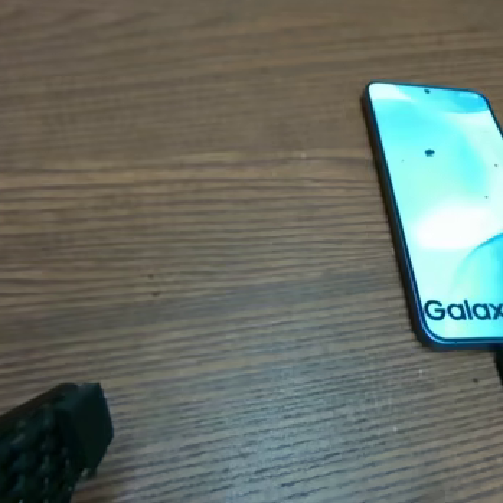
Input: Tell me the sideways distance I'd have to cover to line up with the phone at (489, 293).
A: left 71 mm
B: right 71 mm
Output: B
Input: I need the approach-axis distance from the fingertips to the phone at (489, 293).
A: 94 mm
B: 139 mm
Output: A
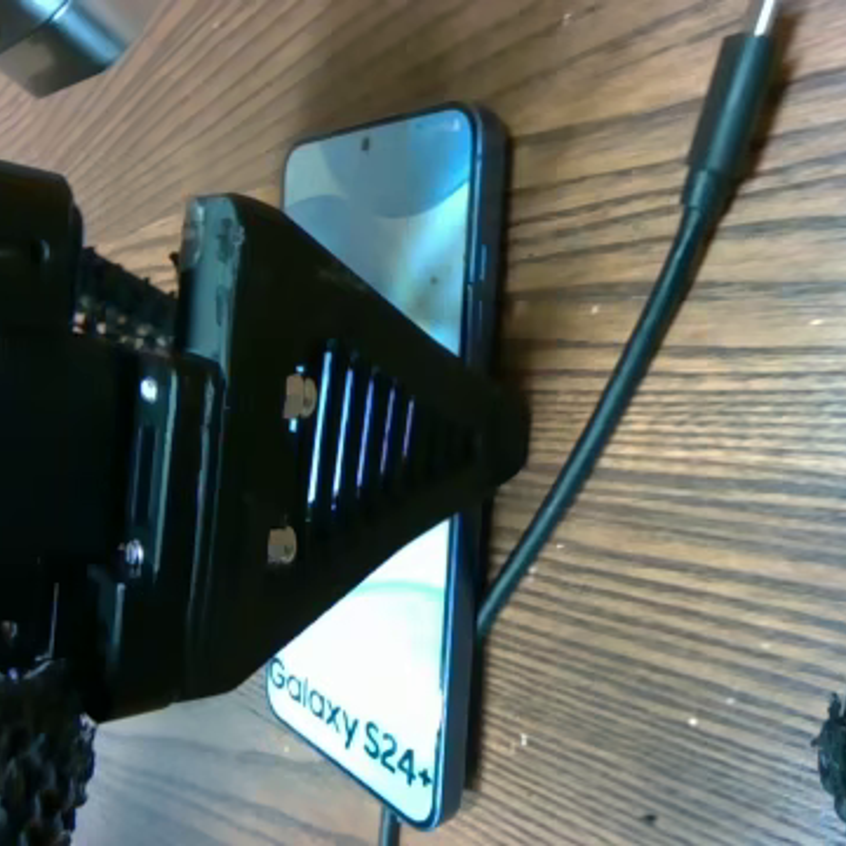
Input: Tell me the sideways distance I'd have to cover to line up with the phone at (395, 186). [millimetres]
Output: left 18 mm
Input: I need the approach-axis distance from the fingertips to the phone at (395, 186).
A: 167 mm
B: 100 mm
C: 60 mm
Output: B
